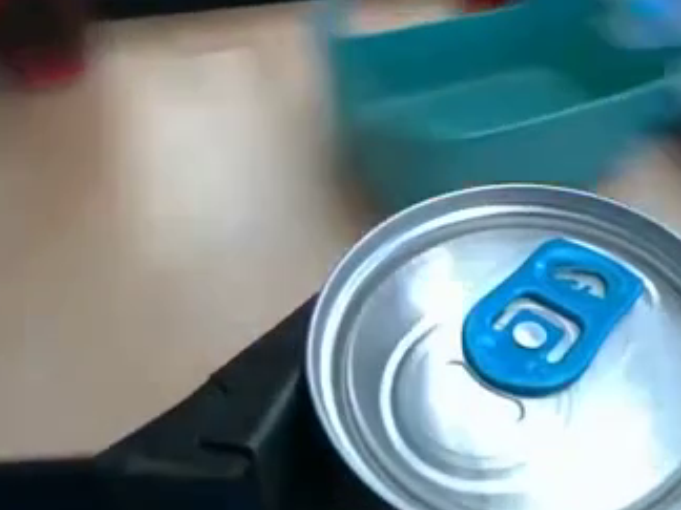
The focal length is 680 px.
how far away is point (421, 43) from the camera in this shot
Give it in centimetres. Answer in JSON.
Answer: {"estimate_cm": 44}
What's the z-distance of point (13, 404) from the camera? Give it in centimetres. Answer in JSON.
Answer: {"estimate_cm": 31}
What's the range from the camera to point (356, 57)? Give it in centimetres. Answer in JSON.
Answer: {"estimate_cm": 42}
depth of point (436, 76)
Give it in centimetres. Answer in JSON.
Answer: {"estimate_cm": 45}
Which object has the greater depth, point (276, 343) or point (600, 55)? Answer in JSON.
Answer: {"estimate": "point (600, 55)"}
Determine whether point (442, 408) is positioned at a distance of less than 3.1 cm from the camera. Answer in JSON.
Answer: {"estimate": false}
